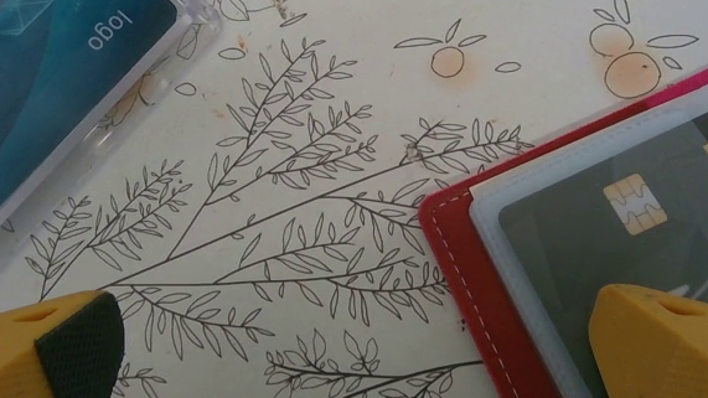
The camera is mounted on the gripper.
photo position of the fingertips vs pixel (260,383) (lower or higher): higher
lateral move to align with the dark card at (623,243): 5.5 centimetres right
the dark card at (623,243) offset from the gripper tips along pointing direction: 1.1 centimetres
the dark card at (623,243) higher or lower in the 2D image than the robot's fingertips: higher
